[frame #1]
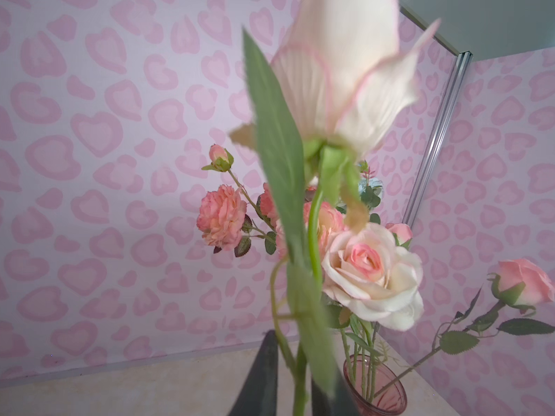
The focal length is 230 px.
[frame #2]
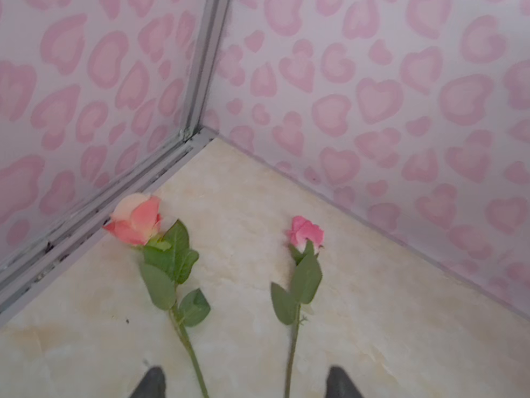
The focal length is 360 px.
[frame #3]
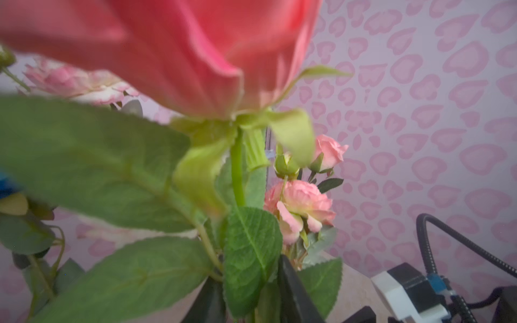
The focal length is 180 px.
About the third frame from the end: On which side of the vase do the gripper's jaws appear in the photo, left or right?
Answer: Left
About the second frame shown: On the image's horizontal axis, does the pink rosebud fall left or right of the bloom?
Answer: Right
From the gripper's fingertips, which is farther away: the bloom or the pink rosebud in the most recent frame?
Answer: The pink rosebud
